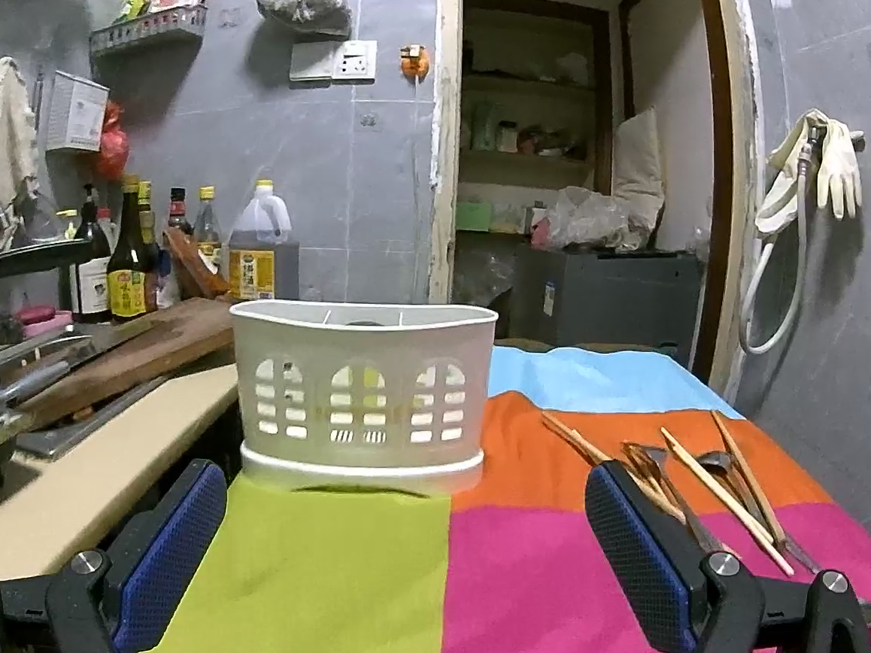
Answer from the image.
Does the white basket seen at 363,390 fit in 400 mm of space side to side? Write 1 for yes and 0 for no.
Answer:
1
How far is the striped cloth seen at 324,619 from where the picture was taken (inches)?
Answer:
The depth is 7.7 in.
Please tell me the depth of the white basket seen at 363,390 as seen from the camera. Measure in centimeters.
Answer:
It's 30.0 cm away.
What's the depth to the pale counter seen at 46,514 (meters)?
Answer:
The depth is 0.230 m.
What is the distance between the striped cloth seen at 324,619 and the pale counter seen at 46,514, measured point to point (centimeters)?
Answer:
About 20.9 cm, straight-line.
